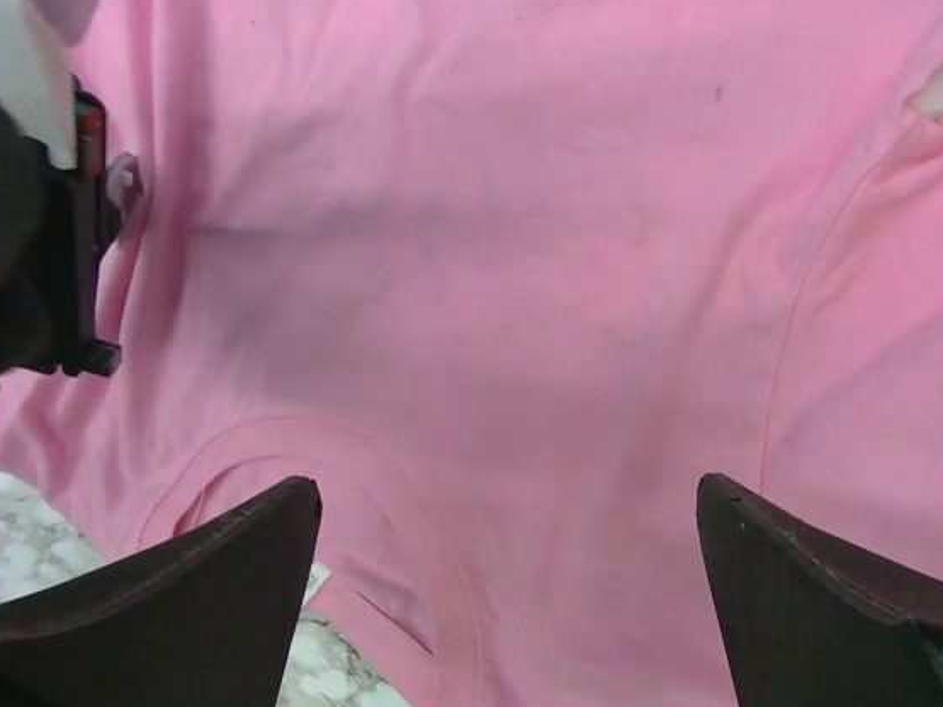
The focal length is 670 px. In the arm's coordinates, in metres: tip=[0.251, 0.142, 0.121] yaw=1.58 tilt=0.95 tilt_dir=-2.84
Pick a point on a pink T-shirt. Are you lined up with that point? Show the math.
Pink T-shirt: pixel (502, 265)
Spot straight below the gripper: (621, 463)
Error right in the image ~ -0.046 m
Error up in the image ~ 0.077 m
Image right, in the arm's axes = (cos(yaw), sin(yaw)) = (cos(1.58), sin(1.58)) = (-0.009, 1.000)
Image up, in the arm's axes = (-sin(yaw), cos(yaw)) = (-1.000, -0.009)
Move = error right * image right + error up * image up = -0.046 * (-0.009, 1.000) + 0.077 * (-1.000, -0.009) = (-0.077, -0.047) m
Target = tip + move = (0.251, 0.142) + (-0.077, -0.047) = (0.174, 0.095) m
Length of the move = sqrt((-0.077)**2 + (-0.047)**2) = 0.090 m
Lined up (within 0.02 m)? 0.090 >= 0.02, so no
